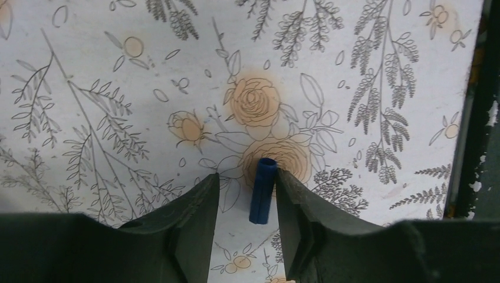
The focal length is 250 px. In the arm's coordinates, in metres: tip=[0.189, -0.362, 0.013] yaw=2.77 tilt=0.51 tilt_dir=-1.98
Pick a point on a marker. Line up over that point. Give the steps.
Marker: pixel (266, 165)
Going straight down, the gripper lands at: (247, 174)
Gap right in the picture ≈ 0.010 m
Gap up in the picture ≈ 0.009 m
Picture right, in the arm's axes = (cos(yaw), sin(yaw)) = (cos(2.77), sin(2.77)) = (-0.932, 0.363)
Picture up, in the arm's axes = (-sin(yaw), cos(yaw)) = (-0.363, -0.932)
Move = gap right × picture right + gap up × picture up = 0.010 × (-0.932, 0.363) + 0.009 × (-0.363, -0.932) = (-0.013, -0.005) m
Target = tip + move = (0.189, -0.362) + (-0.013, -0.005) = (0.176, -0.367) m
Distance to move = √((-0.013)² + (-0.005)²) = 0.014 m
Already lined up (within 0.02 m)? 0.014 < 0.02, so yes
